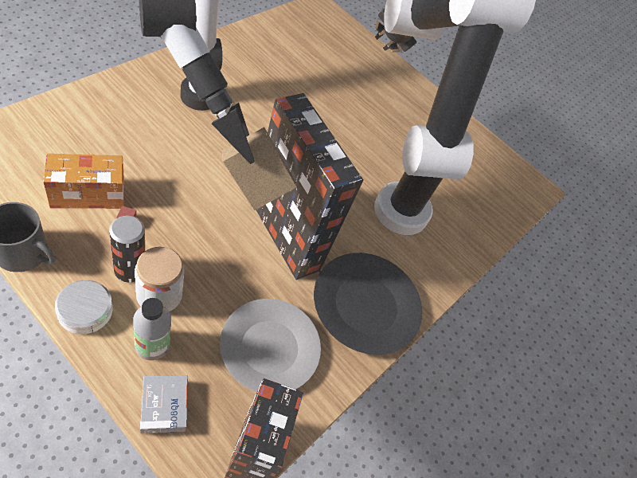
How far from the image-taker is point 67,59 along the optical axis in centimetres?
247.2

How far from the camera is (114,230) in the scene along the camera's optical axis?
0.872 metres

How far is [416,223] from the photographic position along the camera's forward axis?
1.160m

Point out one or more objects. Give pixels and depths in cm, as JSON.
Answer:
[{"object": "plate", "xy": [368, 303], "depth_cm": 106.2}, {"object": "can", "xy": [127, 246], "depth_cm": 87.6}, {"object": "box", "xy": [265, 432], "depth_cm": 71.7}, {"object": "mug", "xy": [18, 229], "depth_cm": 97.2}]

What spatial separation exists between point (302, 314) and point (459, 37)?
54.1 centimetres

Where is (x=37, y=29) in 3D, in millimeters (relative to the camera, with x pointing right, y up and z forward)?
(-1269, 942, 2527)

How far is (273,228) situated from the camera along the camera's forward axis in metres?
1.074

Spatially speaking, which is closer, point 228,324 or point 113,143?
point 228,324

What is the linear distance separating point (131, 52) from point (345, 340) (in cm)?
210.9

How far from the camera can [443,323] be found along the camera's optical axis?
2.184m

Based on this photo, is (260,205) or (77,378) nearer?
(260,205)

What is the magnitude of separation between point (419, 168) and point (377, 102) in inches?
17.07

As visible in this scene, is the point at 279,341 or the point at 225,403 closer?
the point at 225,403

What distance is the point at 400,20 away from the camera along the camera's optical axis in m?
1.068

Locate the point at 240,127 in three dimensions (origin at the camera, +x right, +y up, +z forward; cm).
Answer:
(-10.7, 15.2, 76.3)

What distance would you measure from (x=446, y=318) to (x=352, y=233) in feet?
3.870

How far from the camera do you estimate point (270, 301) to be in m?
1.002

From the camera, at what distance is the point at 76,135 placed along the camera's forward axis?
44.12 inches
